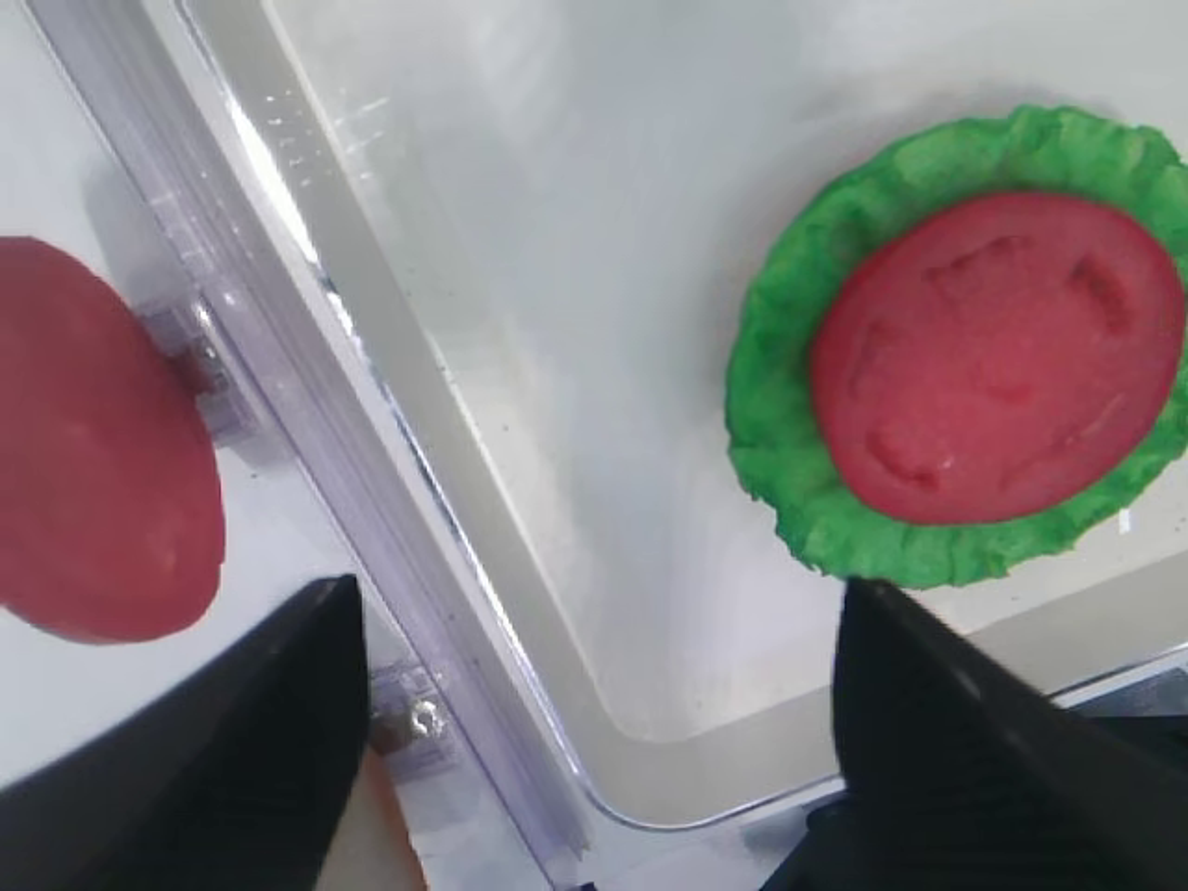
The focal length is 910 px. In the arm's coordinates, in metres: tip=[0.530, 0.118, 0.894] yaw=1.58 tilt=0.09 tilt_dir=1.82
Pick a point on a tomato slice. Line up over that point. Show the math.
Tomato slice: pixel (994, 355)
Where the gripper would land: (556, 364)
Offset right in the picture ≈ 0.094 m
Offset up in the picture ≈ 0.009 m
Picture right, in the arm's axes = (cos(yaw), sin(yaw)) = (cos(1.58), sin(1.58)) = (-0.009, 1.000)
Picture up, in the arm's axes = (-sin(yaw), cos(yaw)) = (-1.000, -0.009)
Move = offset right * picture right + offset up * picture up = 0.094 * (-0.009, 1.000) + 0.009 * (-1.000, -0.009) = (-0.010, 0.094) m
New position = tip + move = (0.530, 0.118) + (-0.010, 0.094) = (0.520, 0.212) m
Length of the move = sqrt((-0.010)^2 + 0.094^2) = 0.095 m
Lined up to begin with (within 0.02 m)? 0.095 >= 0.02, so no
